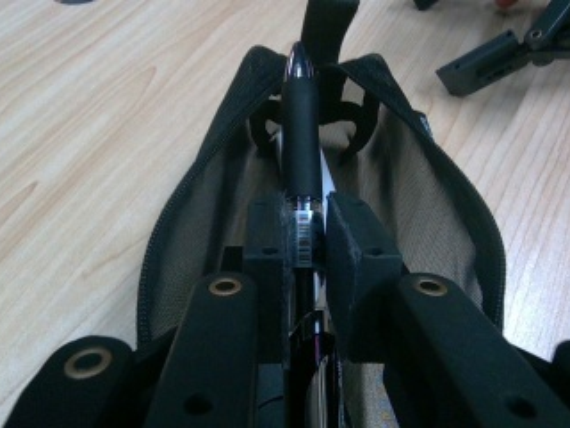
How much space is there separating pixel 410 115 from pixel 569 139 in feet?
0.485

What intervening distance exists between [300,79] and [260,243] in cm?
6.6

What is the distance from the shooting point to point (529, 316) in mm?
172

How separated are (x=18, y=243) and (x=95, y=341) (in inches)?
5.95

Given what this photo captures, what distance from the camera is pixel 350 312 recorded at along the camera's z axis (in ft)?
0.265

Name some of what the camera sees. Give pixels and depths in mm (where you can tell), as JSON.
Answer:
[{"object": "open black fabric pencil case", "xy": [433, 189]}, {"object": "black pen", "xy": [301, 145], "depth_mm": 113}]

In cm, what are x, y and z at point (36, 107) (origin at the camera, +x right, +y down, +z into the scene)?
(-14.5, -6.2, 21.8)

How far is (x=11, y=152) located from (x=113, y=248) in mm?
87

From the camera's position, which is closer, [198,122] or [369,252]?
[369,252]

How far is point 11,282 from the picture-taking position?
0.555ft

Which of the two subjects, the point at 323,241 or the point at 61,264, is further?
the point at 61,264

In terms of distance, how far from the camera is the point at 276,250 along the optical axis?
8.1cm

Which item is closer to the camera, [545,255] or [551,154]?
[545,255]

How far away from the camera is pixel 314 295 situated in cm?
9.5

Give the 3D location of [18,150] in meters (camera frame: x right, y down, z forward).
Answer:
(-0.145, -0.035, 0.203)

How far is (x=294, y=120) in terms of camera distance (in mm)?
118

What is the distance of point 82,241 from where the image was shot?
18.0 centimetres

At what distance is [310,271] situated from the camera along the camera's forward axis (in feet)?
0.318
